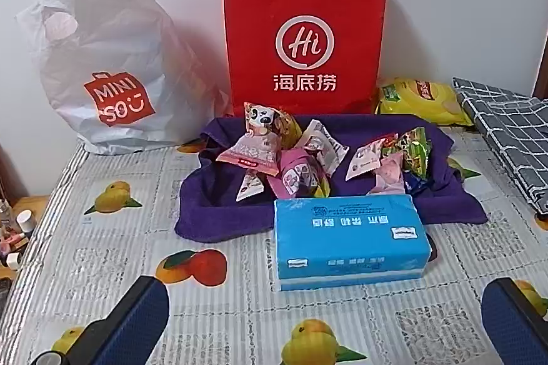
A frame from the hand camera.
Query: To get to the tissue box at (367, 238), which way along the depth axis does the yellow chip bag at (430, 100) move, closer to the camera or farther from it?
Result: closer
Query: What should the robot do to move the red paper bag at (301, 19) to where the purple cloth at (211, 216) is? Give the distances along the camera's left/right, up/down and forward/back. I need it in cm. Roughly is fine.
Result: left: 10 centimetres, then down: 27 centimetres, then back: 9 centimetres
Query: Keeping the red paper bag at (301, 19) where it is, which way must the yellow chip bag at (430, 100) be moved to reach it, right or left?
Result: left
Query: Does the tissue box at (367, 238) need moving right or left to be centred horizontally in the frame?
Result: left
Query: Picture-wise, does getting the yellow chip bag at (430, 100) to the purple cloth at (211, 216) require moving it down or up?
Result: down
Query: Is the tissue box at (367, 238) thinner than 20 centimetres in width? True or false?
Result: true
